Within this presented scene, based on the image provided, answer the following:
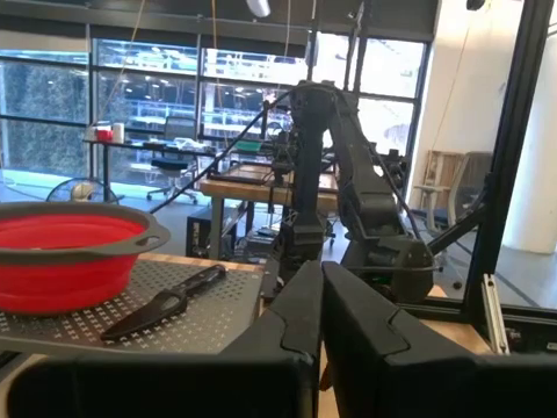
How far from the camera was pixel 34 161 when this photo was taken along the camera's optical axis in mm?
4186

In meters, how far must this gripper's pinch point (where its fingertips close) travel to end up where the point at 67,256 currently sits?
0.299

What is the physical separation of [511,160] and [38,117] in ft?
15.201

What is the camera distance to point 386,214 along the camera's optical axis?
0.506 m

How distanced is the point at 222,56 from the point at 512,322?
370.9 centimetres

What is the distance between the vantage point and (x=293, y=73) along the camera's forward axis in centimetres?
378.2

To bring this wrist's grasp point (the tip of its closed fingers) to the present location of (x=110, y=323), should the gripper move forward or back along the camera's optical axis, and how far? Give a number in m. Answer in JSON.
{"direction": "forward", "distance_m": 0.256}

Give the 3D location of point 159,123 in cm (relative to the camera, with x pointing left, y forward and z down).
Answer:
(124.0, 397.3, -89.1)

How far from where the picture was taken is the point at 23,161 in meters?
4.199

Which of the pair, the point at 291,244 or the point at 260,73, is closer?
the point at 291,244

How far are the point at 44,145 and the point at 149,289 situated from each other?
447.1 centimetres

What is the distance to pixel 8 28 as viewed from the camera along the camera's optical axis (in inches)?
154.31

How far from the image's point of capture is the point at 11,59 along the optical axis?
3990mm

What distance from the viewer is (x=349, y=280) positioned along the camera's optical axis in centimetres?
9.0

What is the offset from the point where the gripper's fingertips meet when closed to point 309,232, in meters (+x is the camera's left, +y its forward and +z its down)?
(-0.043, 0.588, 0.024)

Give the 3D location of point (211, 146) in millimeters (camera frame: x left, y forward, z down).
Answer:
(644, 3677, -601)

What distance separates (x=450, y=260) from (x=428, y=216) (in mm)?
449

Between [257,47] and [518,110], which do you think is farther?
[257,47]

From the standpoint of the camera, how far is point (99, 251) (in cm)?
34.0

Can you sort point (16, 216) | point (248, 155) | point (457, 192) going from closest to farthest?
point (16, 216) → point (248, 155) → point (457, 192)

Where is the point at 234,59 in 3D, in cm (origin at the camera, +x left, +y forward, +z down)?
(43.6, 380.9, -150.2)

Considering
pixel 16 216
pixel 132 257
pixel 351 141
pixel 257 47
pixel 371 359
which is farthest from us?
pixel 257 47

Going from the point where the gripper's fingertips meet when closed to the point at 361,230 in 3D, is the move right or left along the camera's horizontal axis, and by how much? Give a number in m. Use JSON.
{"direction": "right", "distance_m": 0.095}

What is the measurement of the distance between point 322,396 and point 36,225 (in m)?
0.423

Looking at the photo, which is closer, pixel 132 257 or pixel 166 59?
pixel 132 257

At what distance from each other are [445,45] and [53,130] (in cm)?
413.9

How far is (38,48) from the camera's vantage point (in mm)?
3940
